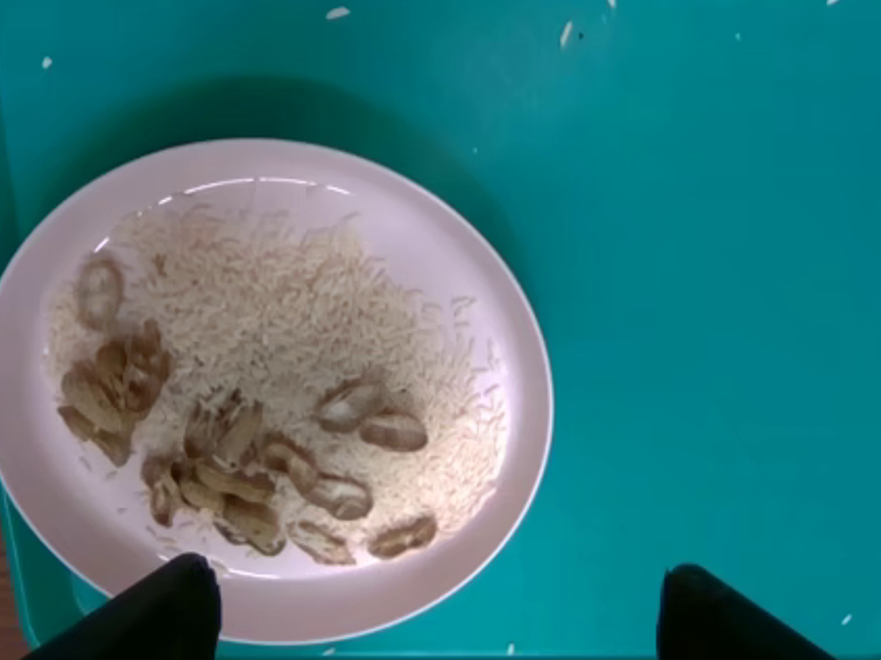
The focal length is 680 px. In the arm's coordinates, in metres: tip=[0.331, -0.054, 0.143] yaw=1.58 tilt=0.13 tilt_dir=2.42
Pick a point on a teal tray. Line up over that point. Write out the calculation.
Teal tray: at (769, 225)
Going straight down, the gripper lands at: (402, 304)
Gap right in the picture: about 0.128 m
Gap up in the picture: about 0.025 m
Picture right, in the arm's axes = (cos(yaw), sin(yaw)) = (cos(1.58), sin(1.58)) = (-0.009, 1.000)
Picture up, in the arm's axes = (-sin(yaw), cos(yaw)) = (-1.000, -0.009)
Move = gap right * picture right + gap up * picture up = 0.128 * (-0.009, 1.000) + 0.025 * (-1.000, -0.009) = (-0.026, 0.128) m
New position = tip + move = (0.331, -0.054) + (-0.026, 0.128) = (0.305, 0.074) m
Length of the move = sqrt((-0.026)^2 + 0.128^2) = 0.131 m
Lined up before the move (within 0.02 m)? 0.131 >= 0.02, so no
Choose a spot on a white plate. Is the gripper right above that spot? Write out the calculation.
White plate: at (294, 602)
Going straight down, the gripper lands at: (402, 304)
Gap right in the picture: about -0.044 m
Gap up in the picture: about -0.122 m
Picture right, in the arm's axes = (cos(yaw), sin(yaw)) = (cos(1.58), sin(1.58)) = (-0.009, 1.000)
Picture up, in the arm's axes = (-sin(yaw), cos(yaw)) = (-1.000, -0.009)
Move = gap right * picture right + gap up * picture up = -0.044 * (-0.009, 1.000) + (-0.122) * (-1.000, -0.009) = (0.122, -0.043) m
New position = tip + move = (0.331, -0.054) + (0.122, -0.043) = (0.453, -0.097) m
Length of the move = sqrt(0.122^2 + (-0.043)^2) = 0.129 m
Lined up (within 0.02 m)? 0.129 >= 0.02, so no
